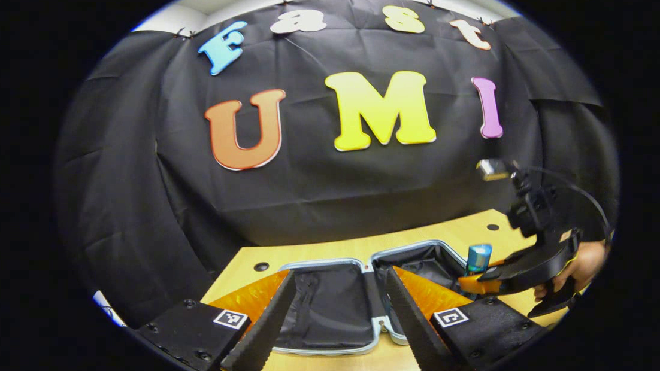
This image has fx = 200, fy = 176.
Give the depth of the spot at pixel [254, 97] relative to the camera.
approx. 527 millimetres
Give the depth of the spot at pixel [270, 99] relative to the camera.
approx. 528 millimetres
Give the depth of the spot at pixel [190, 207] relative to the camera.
approx. 574 millimetres
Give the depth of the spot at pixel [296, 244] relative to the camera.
approx. 629 millimetres
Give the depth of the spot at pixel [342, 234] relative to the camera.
approx. 619 millimetres
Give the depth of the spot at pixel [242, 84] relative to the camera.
approx. 517 millimetres
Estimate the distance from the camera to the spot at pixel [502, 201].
approx. 586 millimetres
